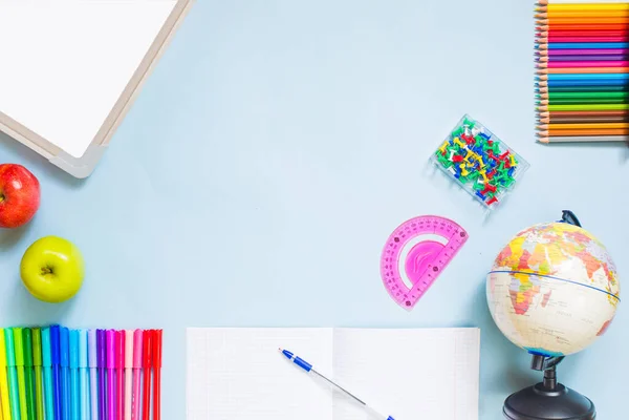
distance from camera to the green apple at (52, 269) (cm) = 103.8
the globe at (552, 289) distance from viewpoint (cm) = 93.9
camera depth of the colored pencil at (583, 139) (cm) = 106.6
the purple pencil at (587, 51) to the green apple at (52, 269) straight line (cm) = 66.2
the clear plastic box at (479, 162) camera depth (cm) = 106.6
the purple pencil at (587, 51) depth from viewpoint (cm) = 105.3
